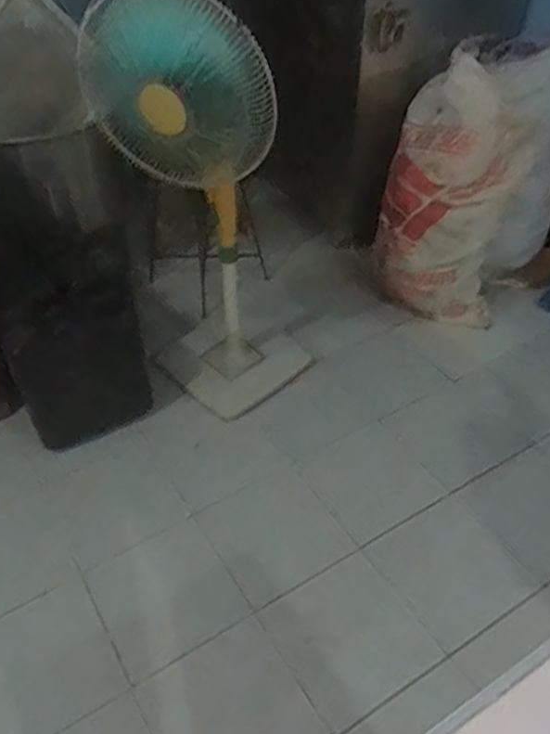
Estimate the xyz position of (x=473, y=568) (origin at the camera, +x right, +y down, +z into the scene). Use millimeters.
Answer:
(487, 494, 1554)

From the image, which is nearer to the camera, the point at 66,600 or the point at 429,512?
the point at 66,600

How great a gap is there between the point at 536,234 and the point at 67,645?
6.407 feet

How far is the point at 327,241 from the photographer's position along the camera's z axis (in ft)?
7.60

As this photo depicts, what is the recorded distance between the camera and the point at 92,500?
1.70 meters

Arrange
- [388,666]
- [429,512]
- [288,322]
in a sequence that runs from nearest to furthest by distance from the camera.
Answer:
[388,666]
[429,512]
[288,322]

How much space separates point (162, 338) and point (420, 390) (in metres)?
0.81

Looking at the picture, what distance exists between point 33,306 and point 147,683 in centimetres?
109.1

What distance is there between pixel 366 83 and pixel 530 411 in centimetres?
114.0

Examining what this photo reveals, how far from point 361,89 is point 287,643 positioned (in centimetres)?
165.4

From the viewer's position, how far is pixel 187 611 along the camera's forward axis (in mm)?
1437

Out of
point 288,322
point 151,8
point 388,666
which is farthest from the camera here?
point 288,322

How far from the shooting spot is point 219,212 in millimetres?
1590

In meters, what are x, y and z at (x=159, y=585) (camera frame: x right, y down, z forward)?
(-0.275, 0.516, 1.483)

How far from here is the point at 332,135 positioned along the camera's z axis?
2.25m

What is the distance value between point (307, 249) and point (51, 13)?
3.579 ft

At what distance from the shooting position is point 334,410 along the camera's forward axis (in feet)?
6.20

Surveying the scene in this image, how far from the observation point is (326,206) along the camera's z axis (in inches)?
90.86

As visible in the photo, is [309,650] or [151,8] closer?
[151,8]

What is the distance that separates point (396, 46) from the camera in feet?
6.46

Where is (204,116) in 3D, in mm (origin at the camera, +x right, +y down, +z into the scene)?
(-146, -518, 1300)

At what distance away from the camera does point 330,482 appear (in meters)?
1.72

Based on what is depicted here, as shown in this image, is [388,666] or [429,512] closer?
[388,666]
